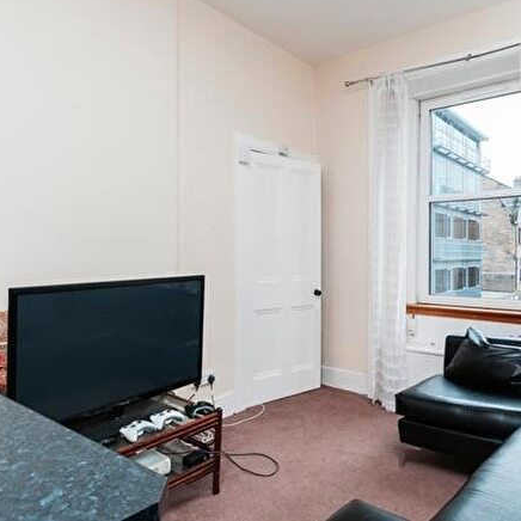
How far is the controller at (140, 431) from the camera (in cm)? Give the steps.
Endpoints: (122, 438), (152, 423)
True span ≈ 14.4 cm
Span in the image = √((152 - 122)² + (438 - 423)²) = 34 px
Focal length ≈ 420 px
Depth = focal length × true span / span in the image = 420 × 14.4 / 34 = 177.9 cm
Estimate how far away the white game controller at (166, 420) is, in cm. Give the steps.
Endpoints: (151, 423), (184, 413)
True span ≈ 16.2 cm
Span in the image = √((184 - 151)² + (423 - 413)²) = 34 px
Depth = focal length × true span / span in the image = 420 × 16.2 / 34 = 200.1 cm
